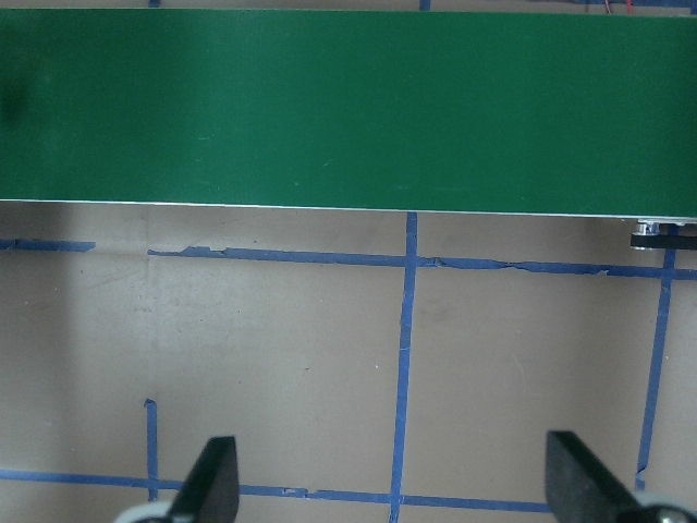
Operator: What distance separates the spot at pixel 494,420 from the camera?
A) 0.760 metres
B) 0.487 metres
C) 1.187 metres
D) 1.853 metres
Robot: B
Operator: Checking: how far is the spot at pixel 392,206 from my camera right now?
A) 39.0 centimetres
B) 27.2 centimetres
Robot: A
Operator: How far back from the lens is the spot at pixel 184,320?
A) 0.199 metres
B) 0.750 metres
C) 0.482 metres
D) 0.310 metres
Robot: C
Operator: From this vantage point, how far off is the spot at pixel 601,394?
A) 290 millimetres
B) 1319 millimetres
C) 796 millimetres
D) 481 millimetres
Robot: D
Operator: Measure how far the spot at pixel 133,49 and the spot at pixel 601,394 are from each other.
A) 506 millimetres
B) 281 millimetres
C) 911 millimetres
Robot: A
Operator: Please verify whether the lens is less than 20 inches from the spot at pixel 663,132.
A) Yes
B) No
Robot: A
